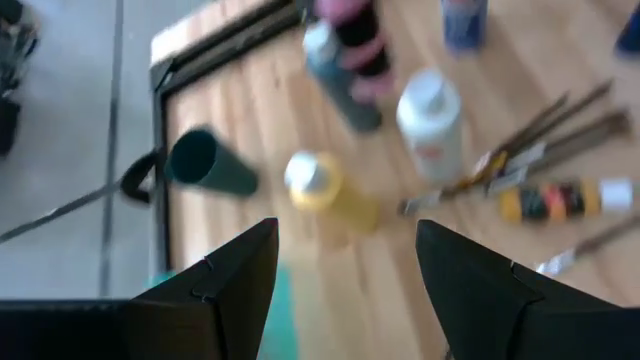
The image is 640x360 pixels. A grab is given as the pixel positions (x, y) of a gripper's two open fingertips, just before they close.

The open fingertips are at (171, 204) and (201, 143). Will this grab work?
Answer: No

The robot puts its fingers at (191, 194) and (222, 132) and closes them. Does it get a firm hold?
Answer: Yes

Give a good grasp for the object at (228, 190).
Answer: [[191, 195], [226, 133]]

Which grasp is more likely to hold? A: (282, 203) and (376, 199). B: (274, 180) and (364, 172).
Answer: B

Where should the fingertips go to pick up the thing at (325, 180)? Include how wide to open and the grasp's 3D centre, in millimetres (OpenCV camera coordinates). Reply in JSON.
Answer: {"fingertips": [[311, 148], [329, 219]], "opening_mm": 69, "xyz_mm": [-2, 0, 281]}

